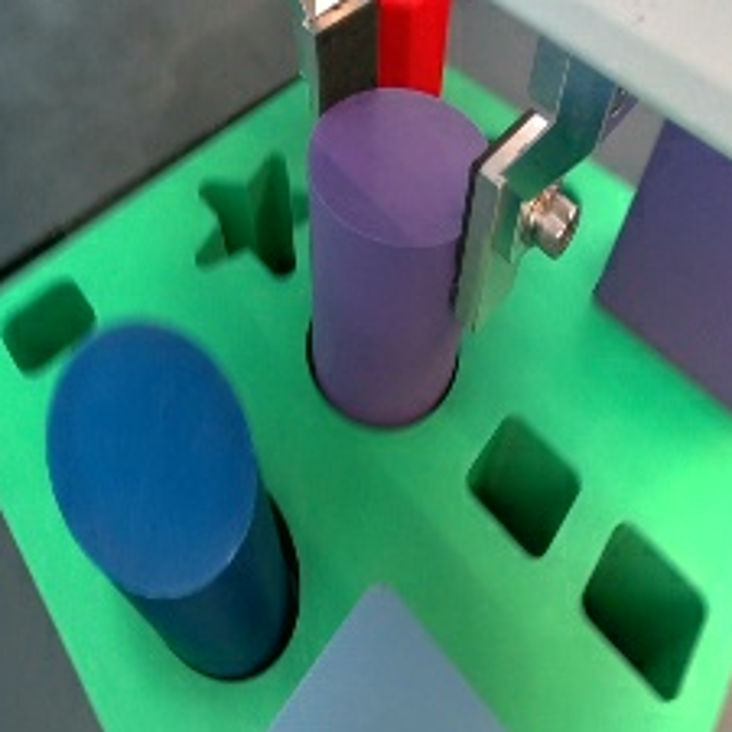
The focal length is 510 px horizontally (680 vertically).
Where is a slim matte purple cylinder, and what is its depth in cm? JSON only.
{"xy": [388, 167], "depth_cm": 13.8}
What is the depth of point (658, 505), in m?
0.149
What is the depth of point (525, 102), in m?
0.333
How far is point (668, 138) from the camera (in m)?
0.145
